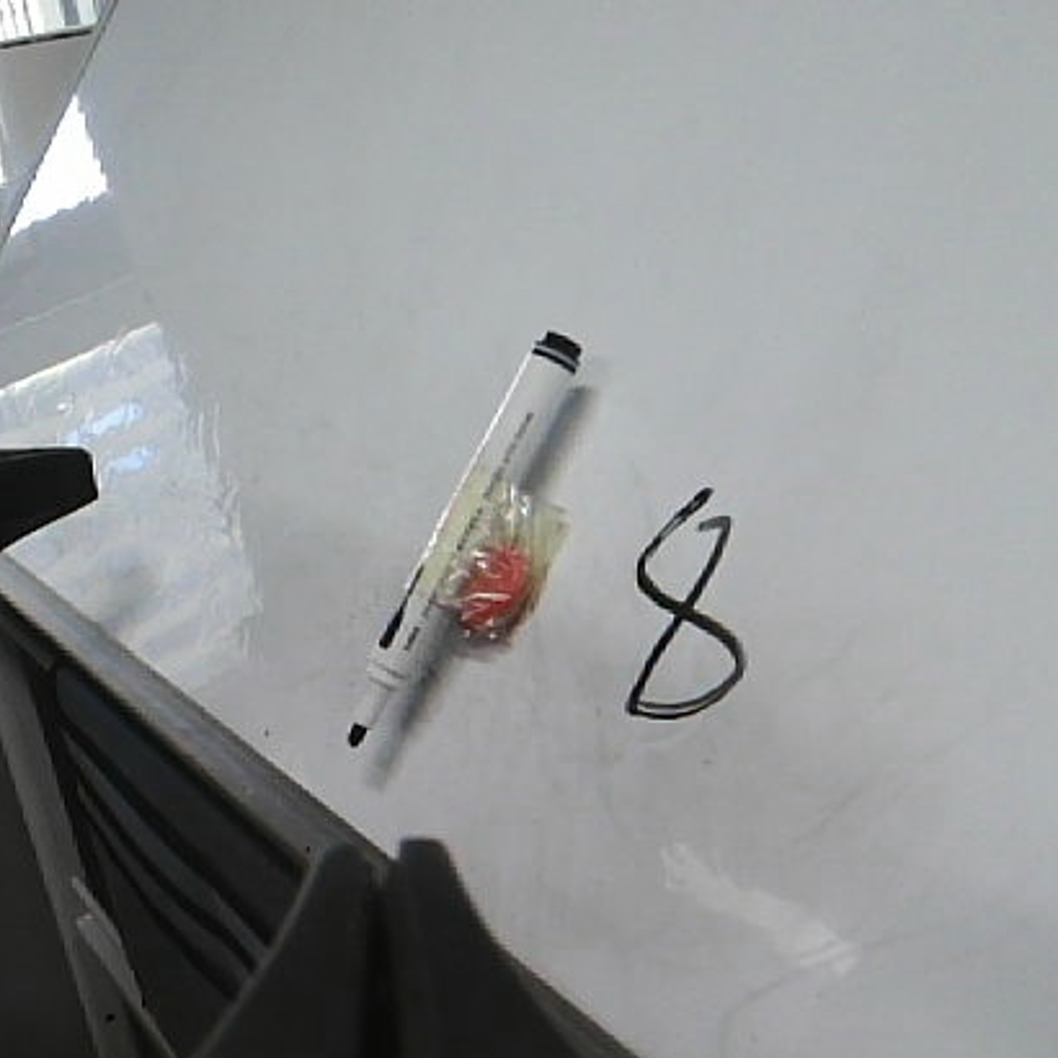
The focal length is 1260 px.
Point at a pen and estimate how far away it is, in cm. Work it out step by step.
Pixel: (512, 439)
Endpoints: (352, 747), (565, 339)
Size in the image = √((565 - 352)² + (747 - 339)²) = 460 px
Actual size ≈ 14.9 cm
Distance from the camera = focal length · actual size / size in the image = 1260 · 14.9 / 460 = 40.8 cm
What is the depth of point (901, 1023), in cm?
25.6
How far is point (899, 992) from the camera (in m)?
0.258
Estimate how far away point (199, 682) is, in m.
0.521
